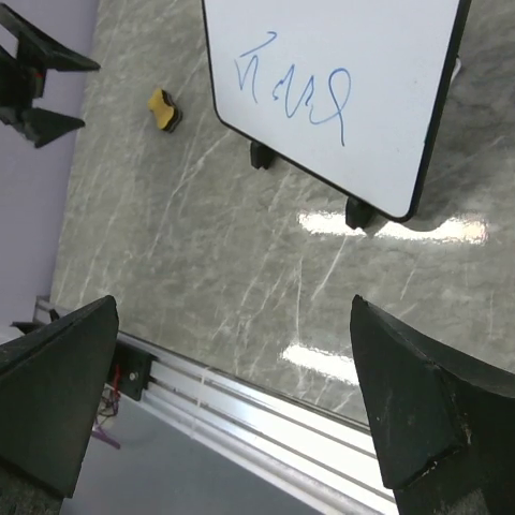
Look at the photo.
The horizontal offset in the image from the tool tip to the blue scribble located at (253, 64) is 1 cm to the right.
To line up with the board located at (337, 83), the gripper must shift right.
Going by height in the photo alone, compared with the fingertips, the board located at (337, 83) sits higher.
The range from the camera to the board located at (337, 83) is 35 cm.
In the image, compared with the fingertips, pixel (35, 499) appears lower.
